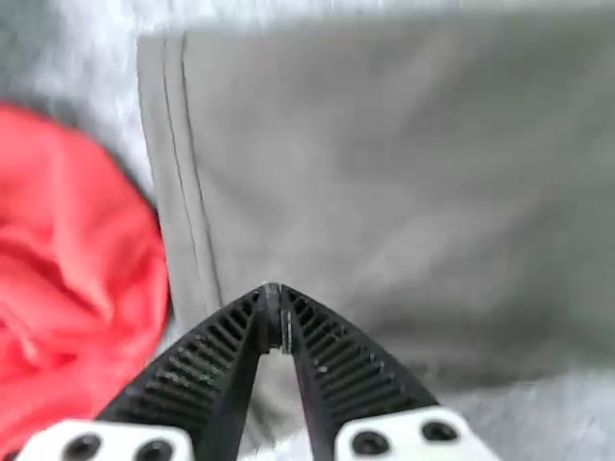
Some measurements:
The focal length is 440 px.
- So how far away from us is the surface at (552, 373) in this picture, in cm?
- 19.4 centimetres
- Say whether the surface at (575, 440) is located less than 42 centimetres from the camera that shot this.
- yep
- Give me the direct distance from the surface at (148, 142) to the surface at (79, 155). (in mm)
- 26 millimetres
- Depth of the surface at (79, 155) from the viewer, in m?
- 0.167 metres
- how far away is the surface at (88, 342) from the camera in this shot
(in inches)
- 6.9 inches
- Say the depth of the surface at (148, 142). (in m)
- 0.178 metres
